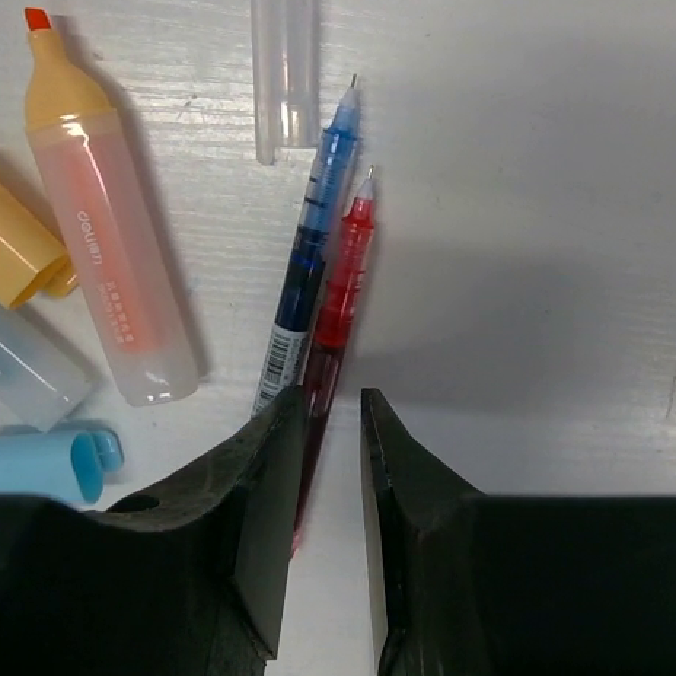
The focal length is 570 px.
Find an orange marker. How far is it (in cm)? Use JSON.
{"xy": [108, 262], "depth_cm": 14.8}
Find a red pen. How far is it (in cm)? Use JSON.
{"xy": [343, 276], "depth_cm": 15.2}
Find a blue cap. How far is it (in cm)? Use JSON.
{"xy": [41, 462], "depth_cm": 16.5}
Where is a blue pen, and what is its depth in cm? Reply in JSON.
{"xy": [312, 246], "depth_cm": 14.9}
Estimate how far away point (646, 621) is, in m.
0.030
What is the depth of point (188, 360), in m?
0.163
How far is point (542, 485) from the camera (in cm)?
17.2
